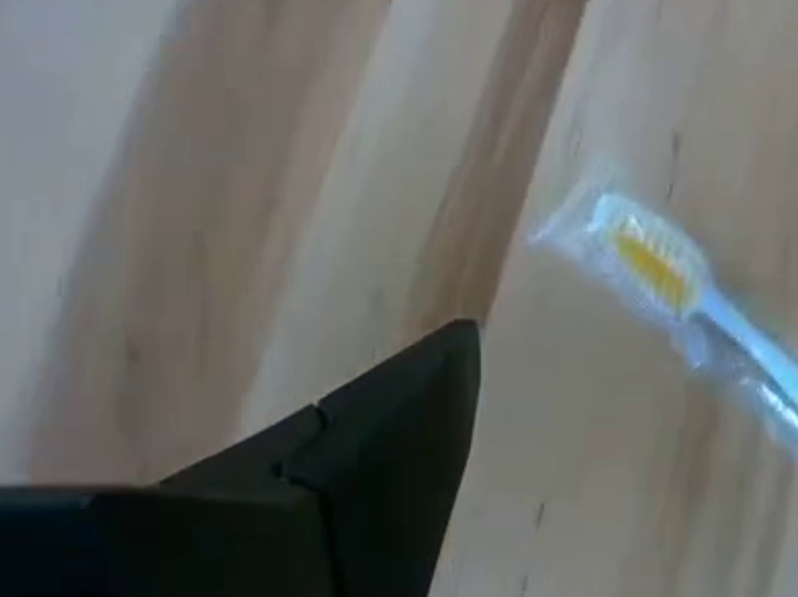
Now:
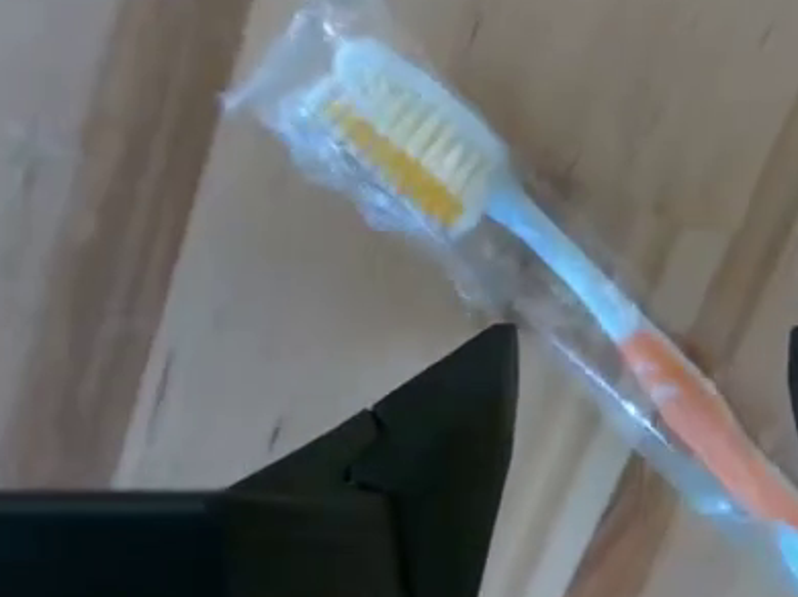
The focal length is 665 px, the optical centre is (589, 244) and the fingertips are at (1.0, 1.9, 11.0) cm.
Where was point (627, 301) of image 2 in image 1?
[797, 368]
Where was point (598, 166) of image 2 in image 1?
[765, 269]
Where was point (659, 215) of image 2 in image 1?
out of view
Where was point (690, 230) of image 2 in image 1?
out of view
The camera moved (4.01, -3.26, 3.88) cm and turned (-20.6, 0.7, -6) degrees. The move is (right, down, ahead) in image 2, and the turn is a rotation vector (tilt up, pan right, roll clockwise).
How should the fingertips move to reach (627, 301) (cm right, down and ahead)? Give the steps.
Same point in image 1: (797, 368)
Lens distortion: small
With the camera's turn undone = (797, 368) rotated by (20.6, -0.7, 6) degrees = (785, 147)
Shift in x = 785 - 627 = 158 px
Pixels from centre = 785 - 589 = 196 px
Depth = (focal length × move right - pixels from centre × move ahead) / shift = (665 × 4.01 - 196 × 3.88) / 158 = (2666.65 - 760.48) / 158 = 1906.17 / 158 = 12.1 cm
Right of the camera = (x - centre x) × depth / focal length = (627 - 589) × 12.1 / 665 = 0.7 cm
Down from the camera = (y - centre y) × depth / focal length = (301 - 244) × 12.1 / 665 = 1.0 cm
From the fingertips = (right, down, depth) - fingertips = (0.7, 1.0, 12.1) - (1.0, 1.9, 11.0) = (-0.3, -0.9, 1.1) cm
If I closed now, would that point be between the fingertips? maybe
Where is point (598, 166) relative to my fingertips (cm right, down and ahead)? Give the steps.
Same point in image 1: (765, 269)
Lens distortion: small
With the camera's turn undone = (765, 269) rotated by (20.6, -0.7, 6) degrees = (774, 42)
Shift in x = 774 - 598 = 176 px
Pixels from centre = 774 - 589 = 185 px
Depth = (focal length × move right - pixels from centre × move ahead) / shift = (665 × 4.01 - 185 × 3.88) / 176 = (2666.65 - 717.8) / 176 = 1948.85 / 176 = 11.1 cm
Right of the camera = (x - centre x) × depth / focal length = (598 - 589) × 11.1 / 665 = 0.2 cm
Down from the camera = (y - centre y) × depth / focal length = (166 - 244) × 11.1 / 665 = -1.3 cm
From the fingertips = (right, down, depth) - fingertips = (0.2, -1.3, 11.1) - (1.0, 1.9, 11.0) = (-0.8, -3.2, 0.1) cm
If I closed now, would that point be between the fingertips? no
